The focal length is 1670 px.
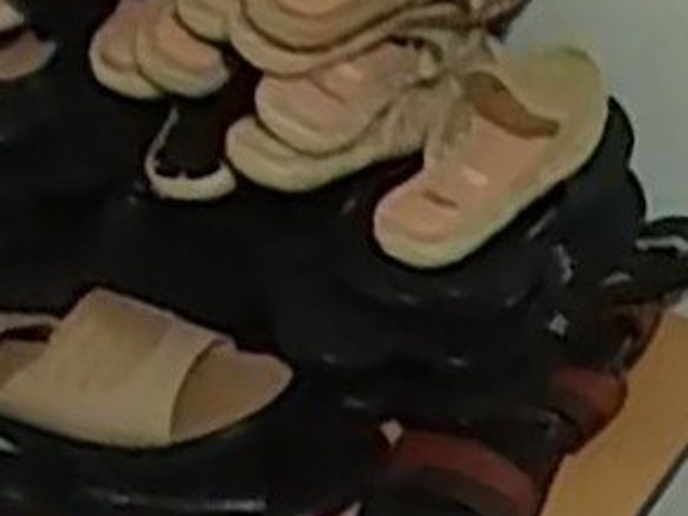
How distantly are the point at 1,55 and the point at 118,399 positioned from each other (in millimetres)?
237

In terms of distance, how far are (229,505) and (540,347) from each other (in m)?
0.218

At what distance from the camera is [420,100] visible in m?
1.068

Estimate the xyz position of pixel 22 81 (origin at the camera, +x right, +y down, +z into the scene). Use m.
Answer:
(-0.209, -0.117, 1.132)

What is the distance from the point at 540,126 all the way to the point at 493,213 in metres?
0.087

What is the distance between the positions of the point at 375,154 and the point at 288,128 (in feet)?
0.185

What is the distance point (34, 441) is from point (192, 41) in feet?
0.820

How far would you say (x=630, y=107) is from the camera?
119.2 centimetres

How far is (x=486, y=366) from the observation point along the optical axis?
102.8cm

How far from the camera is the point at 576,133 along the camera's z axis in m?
1.025

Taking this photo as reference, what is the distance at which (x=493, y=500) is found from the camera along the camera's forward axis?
3.378 ft

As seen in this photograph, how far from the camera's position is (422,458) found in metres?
1.043

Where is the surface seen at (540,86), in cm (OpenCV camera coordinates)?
(12.3, -10.8, 103.8)

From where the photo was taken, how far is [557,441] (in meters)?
1.068

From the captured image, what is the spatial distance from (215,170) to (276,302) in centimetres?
10.7

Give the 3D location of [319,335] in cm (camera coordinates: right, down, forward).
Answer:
(-1.4, 4.6, 100.6)

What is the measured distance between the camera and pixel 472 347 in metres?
1.006

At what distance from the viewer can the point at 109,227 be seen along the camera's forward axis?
1116 mm
